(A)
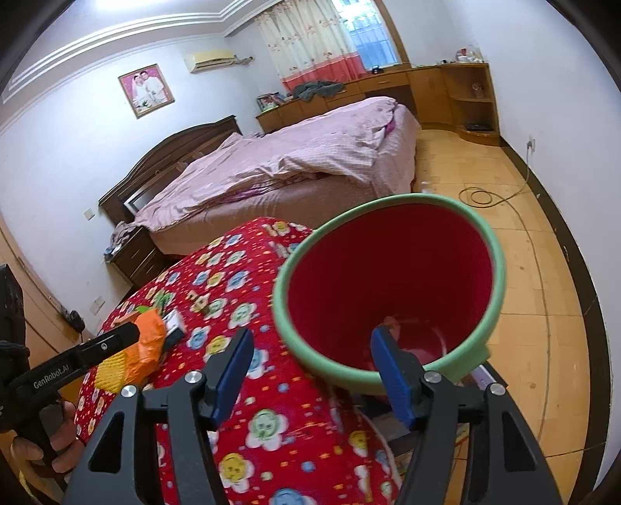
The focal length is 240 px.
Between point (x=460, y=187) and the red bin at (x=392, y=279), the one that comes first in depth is the red bin at (x=392, y=279).
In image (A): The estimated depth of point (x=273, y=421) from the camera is 0.168 metres.
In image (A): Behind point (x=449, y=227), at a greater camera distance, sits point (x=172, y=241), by 1.289 metres.
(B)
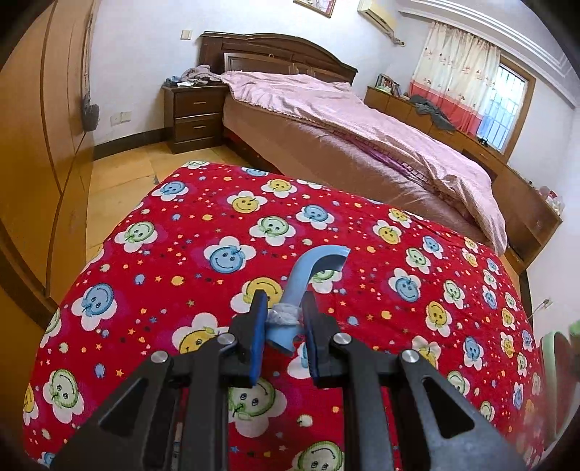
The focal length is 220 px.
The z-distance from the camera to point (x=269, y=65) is 1.612 metres.
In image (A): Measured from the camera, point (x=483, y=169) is 1.288 metres away.
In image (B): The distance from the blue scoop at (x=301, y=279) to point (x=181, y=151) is 1.696 metres.
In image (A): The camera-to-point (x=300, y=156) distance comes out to 0.783 metres.
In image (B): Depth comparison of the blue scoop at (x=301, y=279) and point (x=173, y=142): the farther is point (x=173, y=142).
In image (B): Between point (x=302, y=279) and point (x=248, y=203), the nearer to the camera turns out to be point (x=302, y=279).
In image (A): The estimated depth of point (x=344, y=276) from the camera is 0.352 metres.
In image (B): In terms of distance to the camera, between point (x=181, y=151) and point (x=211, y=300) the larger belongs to point (x=181, y=151).
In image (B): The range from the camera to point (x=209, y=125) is 1.445 metres.
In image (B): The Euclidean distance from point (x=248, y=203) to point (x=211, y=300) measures 0.116 metres.
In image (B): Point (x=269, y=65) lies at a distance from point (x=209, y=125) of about 0.890 metres.
